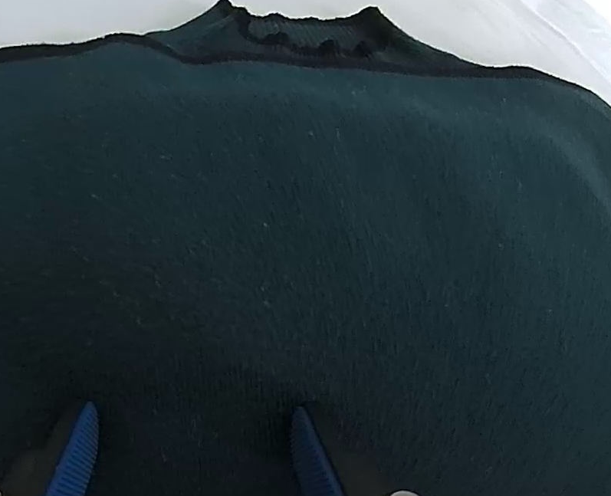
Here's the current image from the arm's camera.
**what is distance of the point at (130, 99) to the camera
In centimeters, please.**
about 17 cm

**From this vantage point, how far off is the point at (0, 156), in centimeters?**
about 13 cm

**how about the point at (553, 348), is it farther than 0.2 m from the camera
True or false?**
false

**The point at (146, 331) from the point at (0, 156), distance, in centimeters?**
about 8 cm

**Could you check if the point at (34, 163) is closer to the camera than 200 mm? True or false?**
true

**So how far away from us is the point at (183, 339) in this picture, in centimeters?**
about 12 cm

